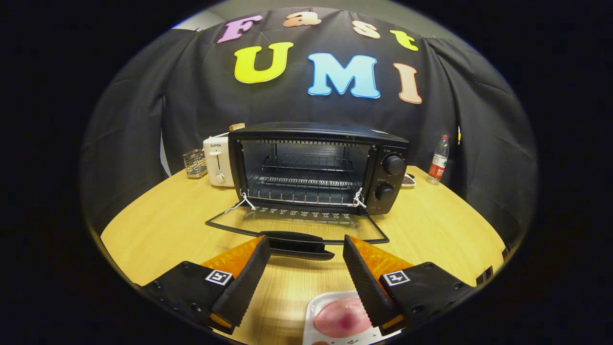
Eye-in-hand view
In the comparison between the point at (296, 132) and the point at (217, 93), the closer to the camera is the point at (296, 132).
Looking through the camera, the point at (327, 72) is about 0.58 meters away.
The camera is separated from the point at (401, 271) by 0.06 meters.
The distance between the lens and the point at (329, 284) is 0.16 meters.
